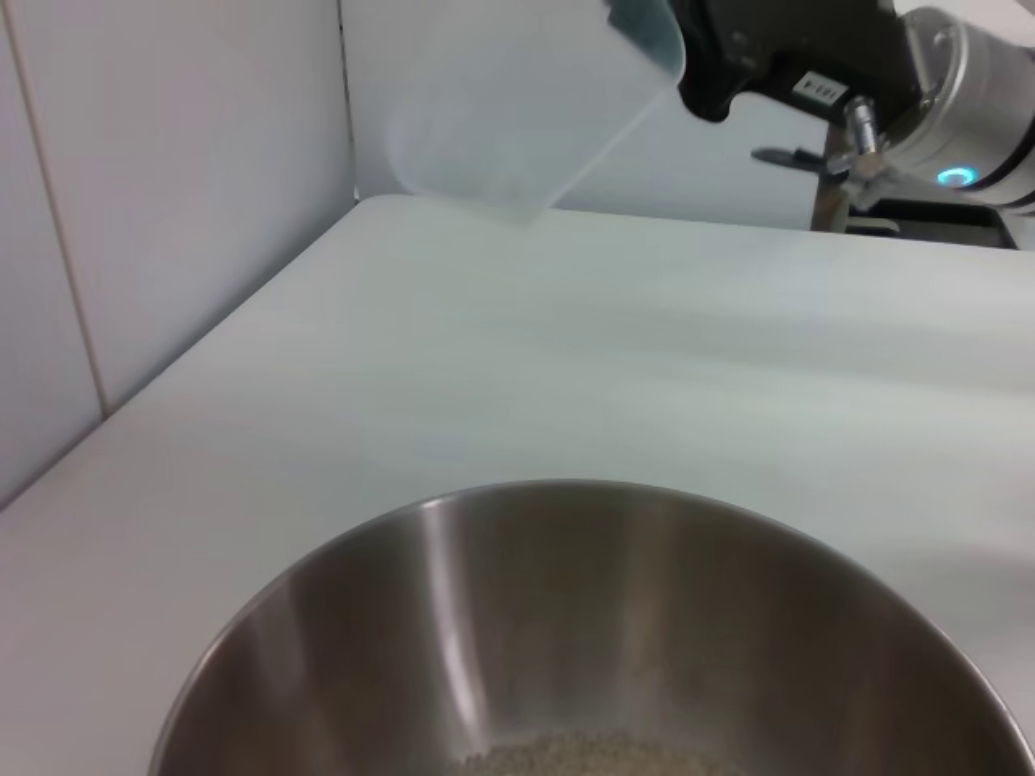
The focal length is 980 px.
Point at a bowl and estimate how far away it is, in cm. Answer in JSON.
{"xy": [482, 618], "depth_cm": 34.5}
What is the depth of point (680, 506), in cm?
33.9
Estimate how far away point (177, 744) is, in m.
0.238
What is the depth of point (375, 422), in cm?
54.7
